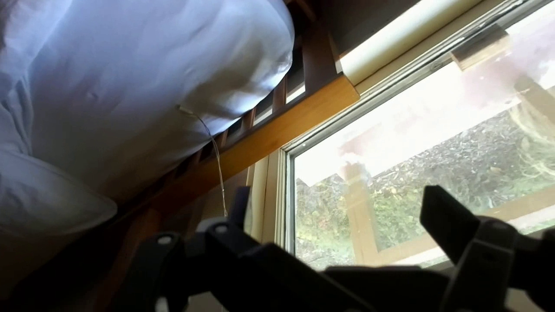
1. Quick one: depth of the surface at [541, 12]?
Approximately 615 mm.
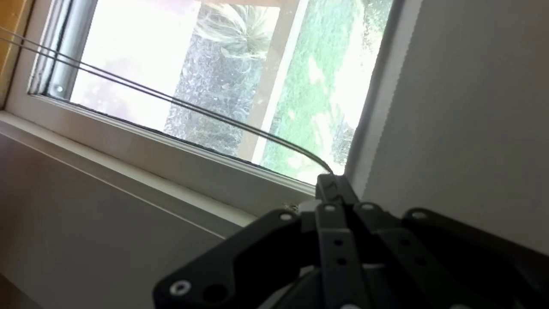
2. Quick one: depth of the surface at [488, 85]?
Approximately 178 mm.
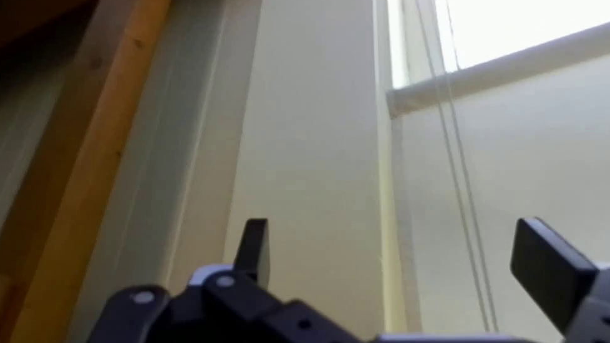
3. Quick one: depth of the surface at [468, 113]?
Approximately 326 mm.
